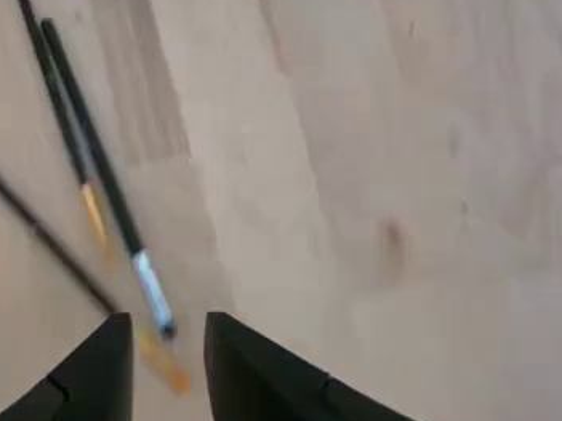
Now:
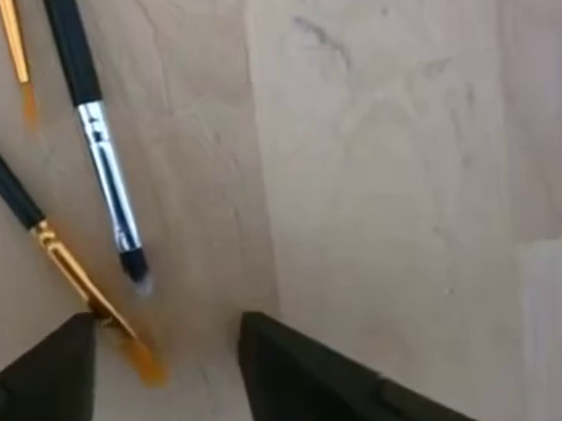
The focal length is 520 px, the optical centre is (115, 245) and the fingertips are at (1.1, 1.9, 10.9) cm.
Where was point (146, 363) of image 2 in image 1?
[178, 382]
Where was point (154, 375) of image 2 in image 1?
[182, 388]
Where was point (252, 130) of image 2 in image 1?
[218, 257]
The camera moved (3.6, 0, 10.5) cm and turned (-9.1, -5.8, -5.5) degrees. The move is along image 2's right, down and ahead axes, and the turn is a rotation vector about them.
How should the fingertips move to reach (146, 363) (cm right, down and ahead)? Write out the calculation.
Same point in image 1: (178, 382)
Lens distortion: small
Without the rotation = (178, 382) rotated by (9.1, 5.8, 5.5) degrees = (220, 306)
Parallax in x = 220 - 146 = 74 px
Pixels from centre = 220 - 115 = 105 px
Depth = (focal length * move right - pixels from centre * move ahead) / parallax = (520 * 3.6 - 105 * 10.5) / 74 = (1872 - 1102.5) / 74 = 769.5 / 74 = 10.4 cm
Right of the camera = (x - centre x) * depth / focal length = (146 - 115) * 10.4 / 520 = 0.6 cm
Down from the camera = (y - centre y) * depth / focal length = (363 - 245) * 10.4 / 520 = 2.4 cm
From the fingertips = (right, down, depth) - fingertips = (0.6, 2.4, 10.4) - (1.1, 1.9, 10.9) = (-0.5, 0.5, -0.5) cm
Would closing now pinch that exact spot? yes
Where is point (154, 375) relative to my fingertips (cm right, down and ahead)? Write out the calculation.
Same point in image 1: (182, 388)
Lens distortion: small
Without the rotation = (182, 388) rotated by (9.1, 5.8, 5.5) degrees = (223, 312)
Parallax in x = 223 - 154 = 69 px
Pixels from centre = 223 - 115 = 108 px
Depth = (focal length * move right - pixels from centre * move ahead) / parallax = (520 * 3.6 - 108 * 10.5) / 69 = (1872 - 1134) / 69 = 738 / 69 = 10.7 cm
Right of the camera = (x - centre x) * depth / focal length = (154 - 115) * 10.7 / 520 = 0.8 cm
Down from the camera = (y - centre y) * depth / focal length = (375 - 245) * 10.7 / 520 = 2.7 cm
From the fingertips = (right, down, depth) - fingertips = (0.8, 2.7, 10.7) - (1.1, 1.9, 10.9) = (-0.3, 0.8, -0.2) cm
Would closing now pinch that exact spot? yes
